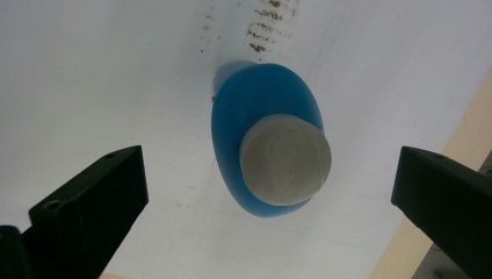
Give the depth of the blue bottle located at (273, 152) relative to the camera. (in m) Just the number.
0.080
